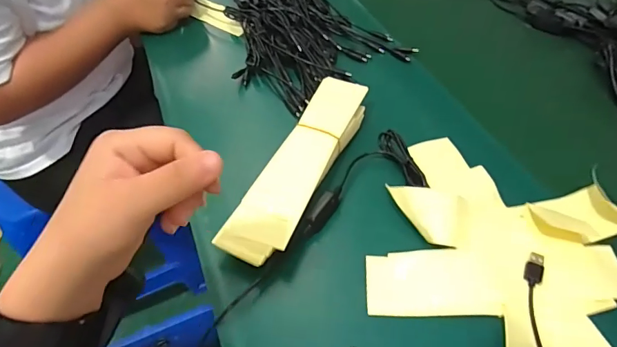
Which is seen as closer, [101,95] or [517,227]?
[517,227]

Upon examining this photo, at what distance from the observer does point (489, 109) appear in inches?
27.16

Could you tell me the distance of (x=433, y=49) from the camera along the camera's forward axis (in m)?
0.781

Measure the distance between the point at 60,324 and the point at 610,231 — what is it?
1.459 feet

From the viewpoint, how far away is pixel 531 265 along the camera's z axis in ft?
1.225

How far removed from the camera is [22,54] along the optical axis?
1.838ft

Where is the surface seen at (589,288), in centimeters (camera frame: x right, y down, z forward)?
(23.8, 9.7, 35.8)

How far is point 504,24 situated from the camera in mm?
672

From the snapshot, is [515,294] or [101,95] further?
[101,95]

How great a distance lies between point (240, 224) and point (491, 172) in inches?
10.24

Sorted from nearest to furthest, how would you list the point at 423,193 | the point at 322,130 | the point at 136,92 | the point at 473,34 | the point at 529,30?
the point at 423,193 < the point at 322,130 < the point at 529,30 < the point at 473,34 < the point at 136,92

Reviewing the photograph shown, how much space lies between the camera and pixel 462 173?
443 mm

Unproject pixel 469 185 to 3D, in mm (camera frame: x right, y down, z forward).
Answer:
(162, 12, 427)

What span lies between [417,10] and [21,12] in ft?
2.082

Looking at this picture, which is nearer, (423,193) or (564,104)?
(423,193)

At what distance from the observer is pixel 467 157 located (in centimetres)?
45.7

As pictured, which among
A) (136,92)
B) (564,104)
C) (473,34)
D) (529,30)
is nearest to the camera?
(564,104)

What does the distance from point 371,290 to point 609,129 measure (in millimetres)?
366

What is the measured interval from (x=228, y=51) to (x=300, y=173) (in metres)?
0.313

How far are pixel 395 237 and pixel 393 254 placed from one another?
0.065ft

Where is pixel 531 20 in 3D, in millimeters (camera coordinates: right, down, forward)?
(336, -230, 637)

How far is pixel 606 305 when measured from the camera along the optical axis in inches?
13.65

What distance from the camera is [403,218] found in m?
0.412
